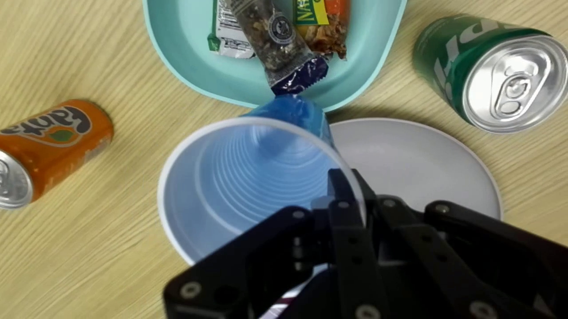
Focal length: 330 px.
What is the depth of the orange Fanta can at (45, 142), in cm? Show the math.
Real size ≈ 5.8 cm
Edges: (33, 115), (62, 180)
Apparent size = √((62 - 33)² + (180 - 115)²) = 71 px
Distance from the camera = focal length · real size / apparent size = 330 · 5.8 / 71 = 27.0 cm
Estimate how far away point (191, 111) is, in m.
0.31
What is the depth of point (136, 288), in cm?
42.4
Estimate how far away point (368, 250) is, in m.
0.10
